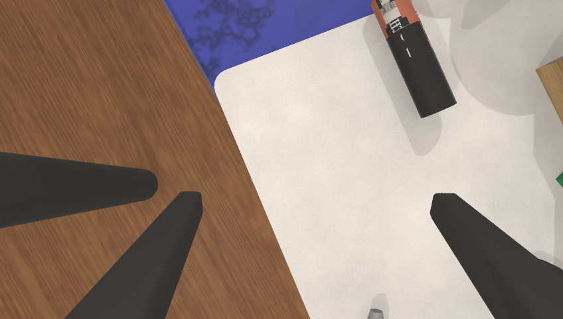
relative position of the battery wrt fingertips in gripper coords
Use a full sentence.
Answer:
Your fingertips get to the battery if you move the hand 5.3cm right, 3.0cm up and 8.8cm forward.
Does the hand have to go higher or lower in its camera image to point at pixel [231, 15]? Use a full sentence.
Answer:
Seen from the hand camera, aiming at pixel [231, 15] calls for a shift up.
How far to go forward till I'm level with pixel [231, 15]? Use a full sentence.
Answer:
The along-axis distance from the fingertips to pixel [231, 15] works out to 10.6cm.
Is pixel [357, 33] beyond where the jaws end up after a 5cm advance along their pointing direction?
Answer:
Yes
tell me up or down in the wrist image to point at pixel [307, 233]
Use a full sentence.
Answer:
Per the wrist feed, pointing the jaws at pixel [307, 233] needs a move down.
